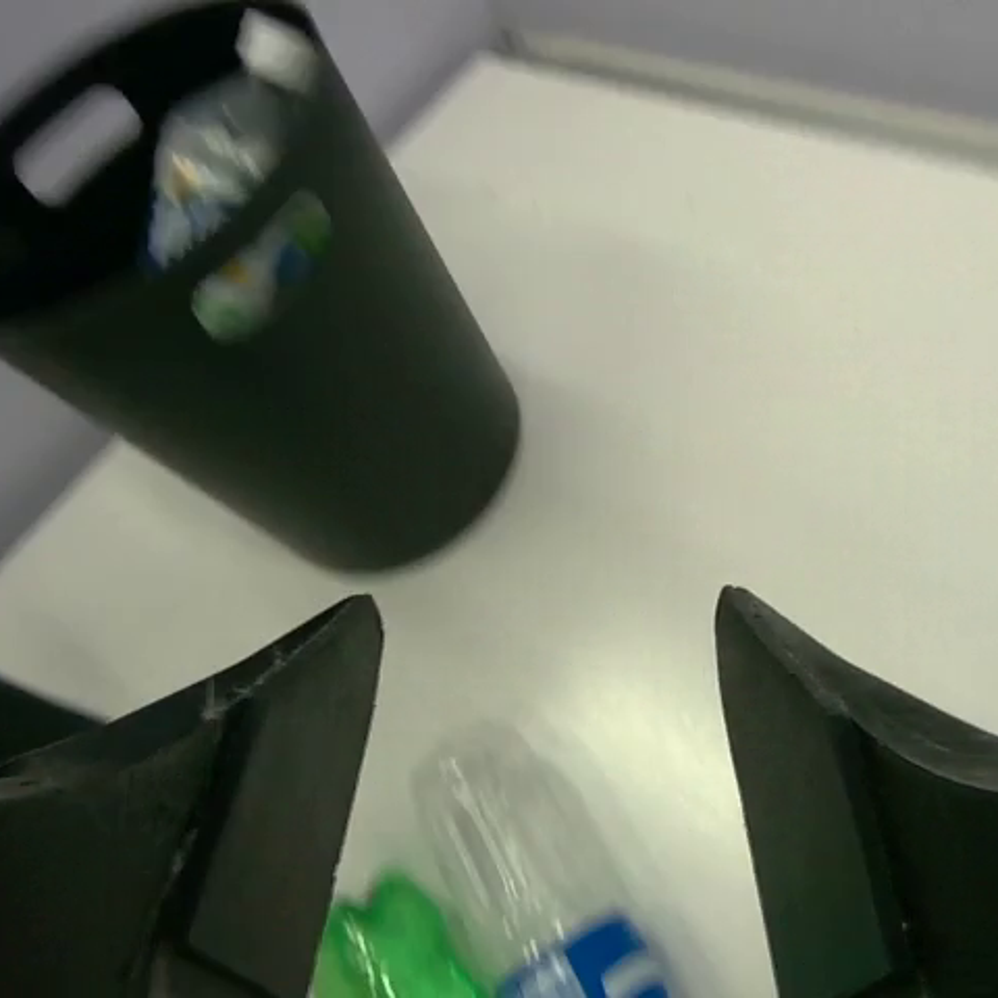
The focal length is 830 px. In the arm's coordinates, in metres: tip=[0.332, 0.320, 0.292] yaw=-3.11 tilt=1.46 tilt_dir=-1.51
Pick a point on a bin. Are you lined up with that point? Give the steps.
Bin: at (300, 394)
Going straight down, the gripper lands at: (741, 861)
Error right in the image ≈ -0.143 m
Error up in the image ≈ 0.165 m
Image right, in the arm's axes = (cos(yaw), sin(yaw)) = (cos(-3.11), sin(-3.11)) = (-1.000, -0.032)
Image up, in the arm's axes = (-sin(yaw), cos(yaw)) = (0.032, -1.000)
Move = error right * image right + error up * image up = -0.143 * (-1.000, -0.032) + 0.165 * (0.032, -1.000) = (0.148, -0.160) m
Goal = tip + move = (0.332, 0.320) + (0.148, -0.160) = (0.480, 0.160) m
Distance to move = sqrt(0.148^2 + (-0.160)^2) = 0.218 m
Lined up (within 0.02 m)? 0.218 >= 0.02, so no
